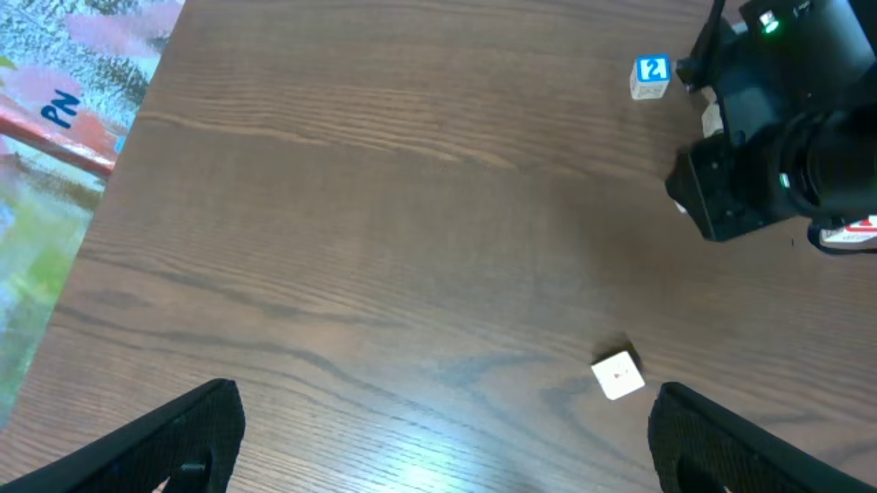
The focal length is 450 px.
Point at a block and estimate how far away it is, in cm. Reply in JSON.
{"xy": [652, 67], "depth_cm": 43.4}
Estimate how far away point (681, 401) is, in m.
0.084
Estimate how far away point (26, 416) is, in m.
0.504
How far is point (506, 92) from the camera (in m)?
0.492
